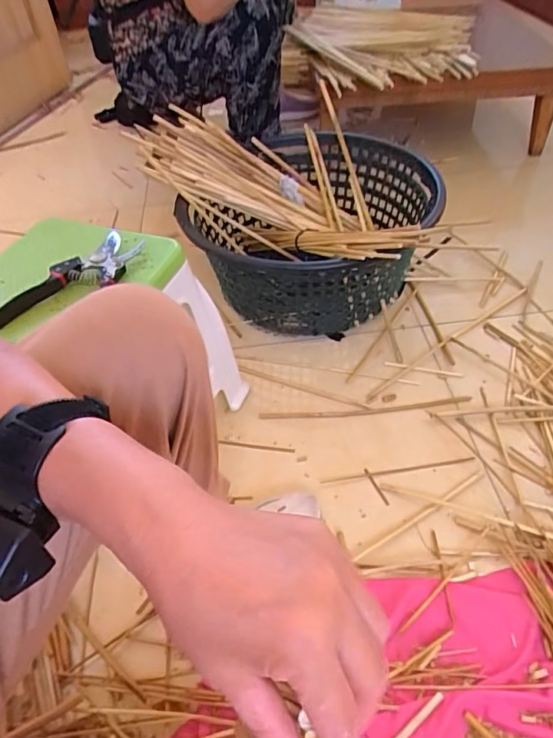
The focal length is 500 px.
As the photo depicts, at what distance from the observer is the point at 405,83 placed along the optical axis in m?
1.349

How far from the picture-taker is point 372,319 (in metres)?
1.038

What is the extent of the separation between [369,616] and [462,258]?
1047mm

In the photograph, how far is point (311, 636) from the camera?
20.0 centimetres

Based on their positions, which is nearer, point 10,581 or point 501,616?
point 10,581

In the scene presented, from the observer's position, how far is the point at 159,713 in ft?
1.920

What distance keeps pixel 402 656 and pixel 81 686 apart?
39.6 centimetres

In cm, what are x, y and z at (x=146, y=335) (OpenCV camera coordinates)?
(-8.8, -2.3, 33.9)

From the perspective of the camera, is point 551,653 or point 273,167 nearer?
point 551,653

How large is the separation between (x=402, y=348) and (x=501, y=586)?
0.464 m

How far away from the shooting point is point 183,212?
1009mm

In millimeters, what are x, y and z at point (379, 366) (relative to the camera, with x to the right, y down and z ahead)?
(198, -5, 967)

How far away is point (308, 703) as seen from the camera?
19.9cm

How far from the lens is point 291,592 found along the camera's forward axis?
0.208 metres

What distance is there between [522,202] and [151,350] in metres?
1.555

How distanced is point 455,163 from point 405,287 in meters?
0.664

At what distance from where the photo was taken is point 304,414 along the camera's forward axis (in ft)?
2.936

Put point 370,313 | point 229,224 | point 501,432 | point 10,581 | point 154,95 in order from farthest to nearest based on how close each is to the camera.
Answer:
point 154,95
point 229,224
point 370,313
point 501,432
point 10,581

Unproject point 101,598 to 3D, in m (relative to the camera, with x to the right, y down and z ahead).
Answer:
(-0.237, 0.311, 0.681)

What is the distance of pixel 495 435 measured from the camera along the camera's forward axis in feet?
2.721

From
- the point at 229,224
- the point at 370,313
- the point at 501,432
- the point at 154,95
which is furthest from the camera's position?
the point at 154,95

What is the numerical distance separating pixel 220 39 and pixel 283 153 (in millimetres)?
290

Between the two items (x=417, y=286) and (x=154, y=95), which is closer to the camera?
(x=417, y=286)
